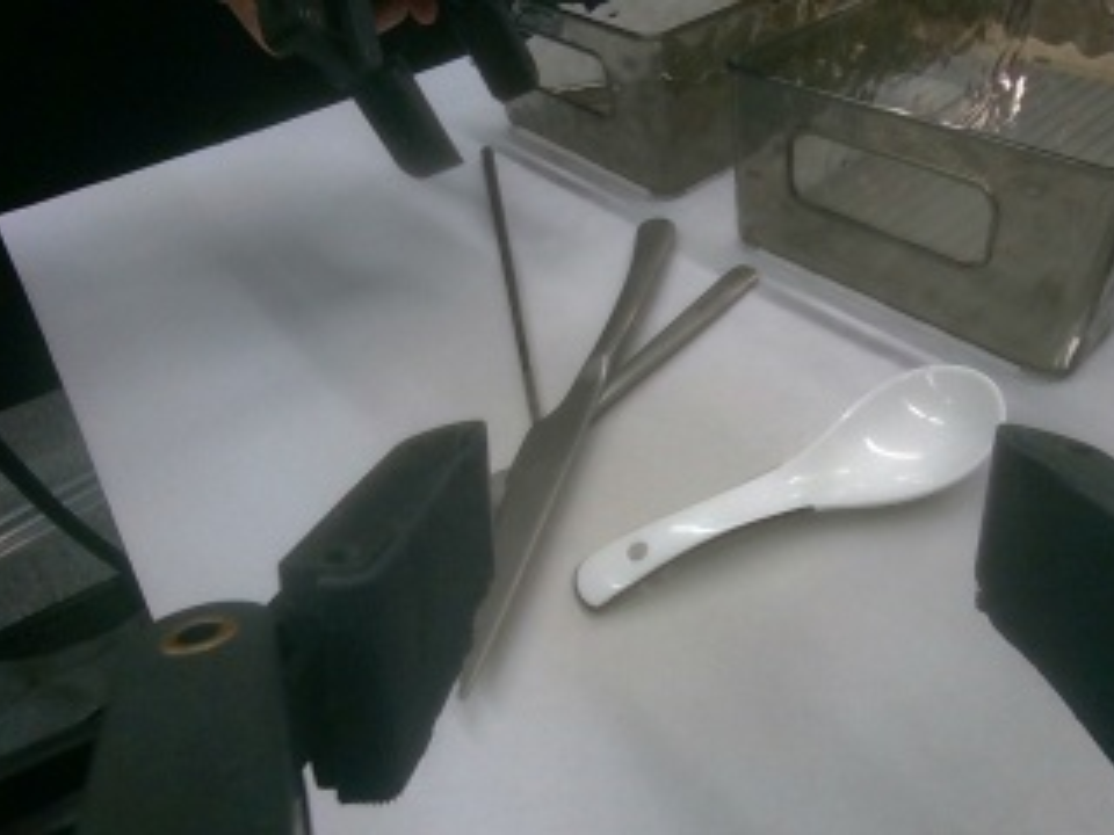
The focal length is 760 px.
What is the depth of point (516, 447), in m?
0.259
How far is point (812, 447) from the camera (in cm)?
23.4
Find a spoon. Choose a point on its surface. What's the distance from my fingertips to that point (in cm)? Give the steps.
Where the fingertips would meet: at (726, 462), depth ≈ 11.2 cm
Spoon: at (906, 443), depth ≈ 23.7 cm
Forward = object depth - fingertip depth = 23.7 - 11.2 = 12.5 cm
Right of the fingertips ≈ 6.6 cm
Down from the fingertips ≈ 0.2 cm
Total distance = √(forward² + right² + down²) = √(12.5² + 6.6² + 0.2²) = 14.1 cm
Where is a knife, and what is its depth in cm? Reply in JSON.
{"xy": [551, 440], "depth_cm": 24.7}
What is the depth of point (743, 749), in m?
0.180
